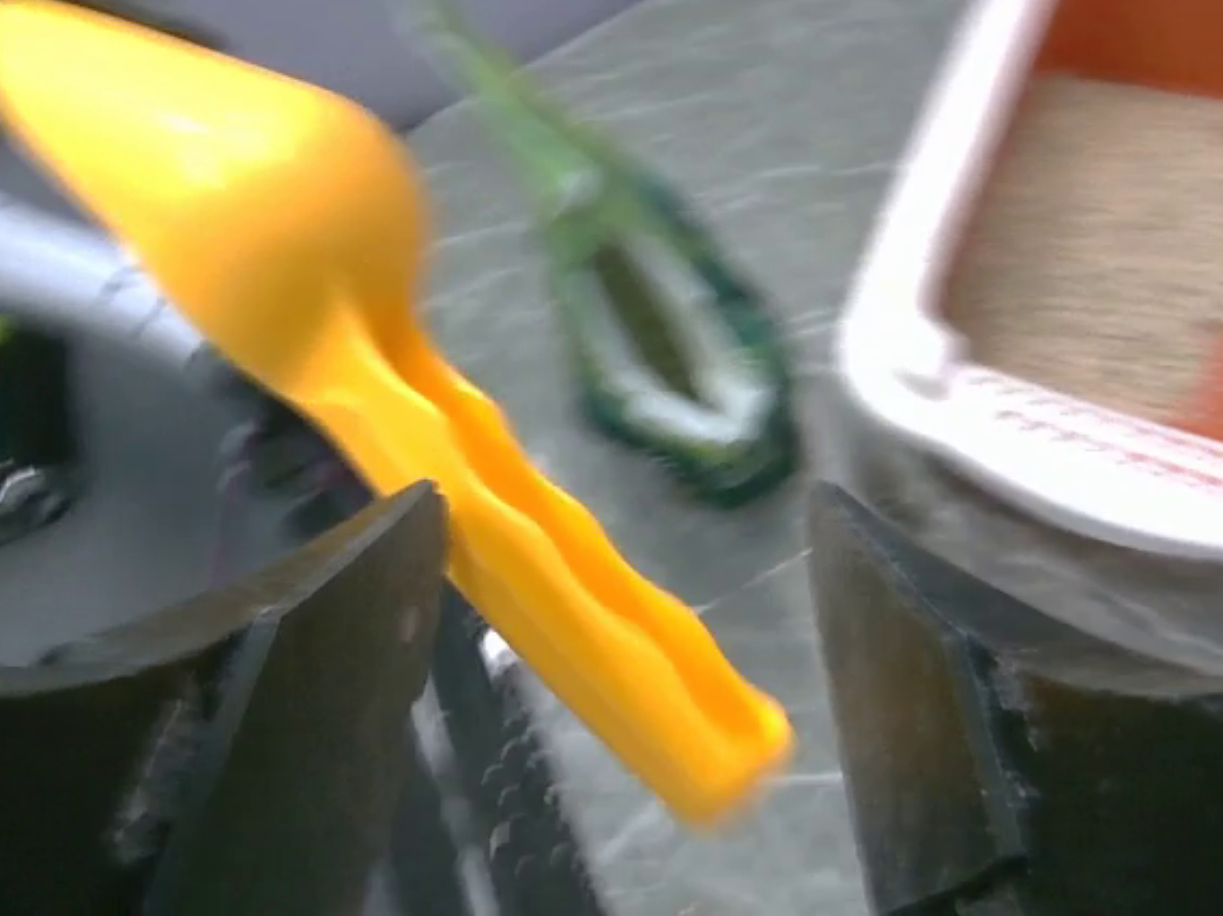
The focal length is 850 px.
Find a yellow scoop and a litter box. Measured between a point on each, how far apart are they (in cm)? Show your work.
Yellow scoop: pixel (263, 196), depth ≈ 15.1 cm
Litter box: pixel (1084, 319), depth ≈ 52.6 cm
Difference in the image plane ≈ 34.0 cm
Depth difference = 52.6 - 15.1 = 37.5 cm
Distance = √(difference in the image plane² + depth difference²) = √(34.0² + 37.5²) = 50.6 cm
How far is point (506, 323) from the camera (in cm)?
65.6
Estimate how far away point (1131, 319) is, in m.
0.522
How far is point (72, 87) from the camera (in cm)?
16.3
